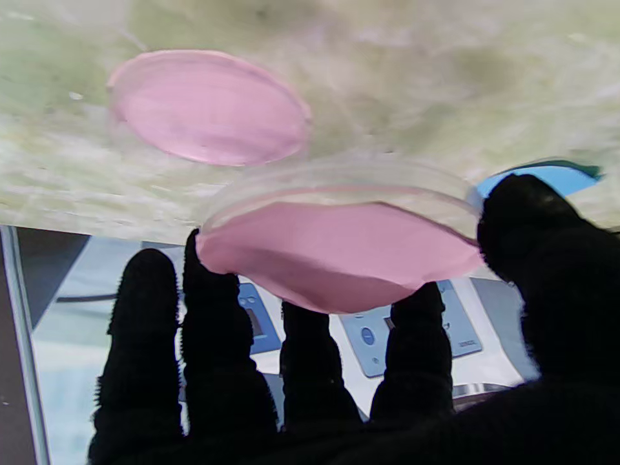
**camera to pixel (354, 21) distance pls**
~11.3 centimetres

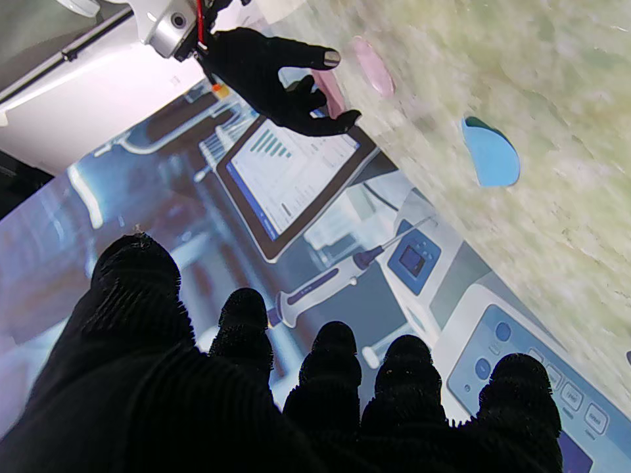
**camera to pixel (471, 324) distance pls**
~63.3 centimetres

